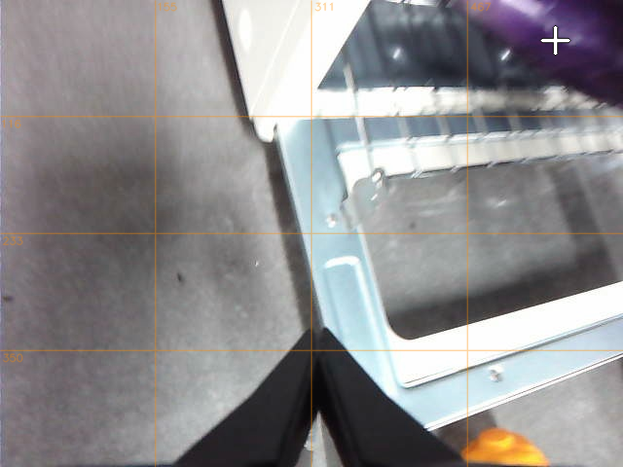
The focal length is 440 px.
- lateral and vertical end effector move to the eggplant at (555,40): right by 5.3 inches, up by 3.4 inches
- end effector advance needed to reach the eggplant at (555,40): 6.7 inches
